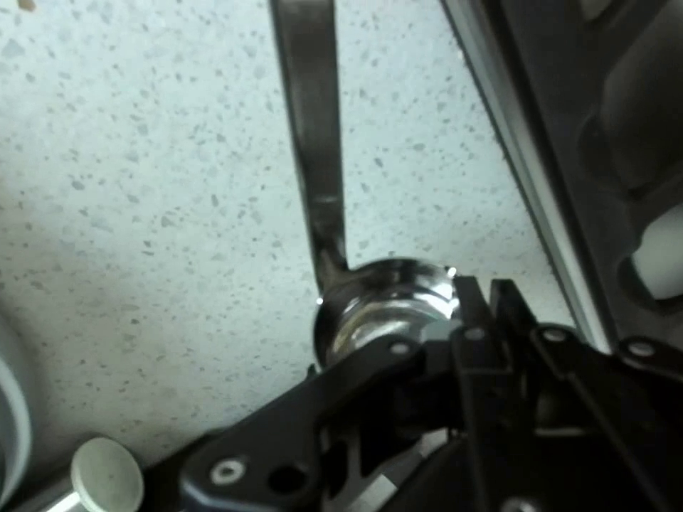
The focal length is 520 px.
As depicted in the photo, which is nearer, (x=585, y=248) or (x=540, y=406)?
(x=540, y=406)

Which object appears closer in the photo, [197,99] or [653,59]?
[197,99]

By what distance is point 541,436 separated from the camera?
92mm

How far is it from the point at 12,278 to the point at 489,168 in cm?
16.9

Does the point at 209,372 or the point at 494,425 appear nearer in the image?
the point at 494,425

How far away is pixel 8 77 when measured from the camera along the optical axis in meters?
0.149

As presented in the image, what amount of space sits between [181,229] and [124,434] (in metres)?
0.100

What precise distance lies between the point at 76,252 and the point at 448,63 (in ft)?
0.452

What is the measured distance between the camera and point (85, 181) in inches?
6.60

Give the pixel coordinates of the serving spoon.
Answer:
(320, 163)

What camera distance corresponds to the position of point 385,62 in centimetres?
16.8

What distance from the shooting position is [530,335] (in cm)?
12.8

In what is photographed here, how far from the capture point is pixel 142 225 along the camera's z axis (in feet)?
0.587

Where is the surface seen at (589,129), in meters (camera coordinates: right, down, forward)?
(0.075, -0.038, 0.153)

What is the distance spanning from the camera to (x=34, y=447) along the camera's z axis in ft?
0.711

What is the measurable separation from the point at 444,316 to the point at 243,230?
0.078 meters

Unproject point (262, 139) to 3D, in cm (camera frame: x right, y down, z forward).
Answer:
(-2.6, -3.8, 17.3)

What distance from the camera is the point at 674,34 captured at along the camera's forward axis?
218 millimetres
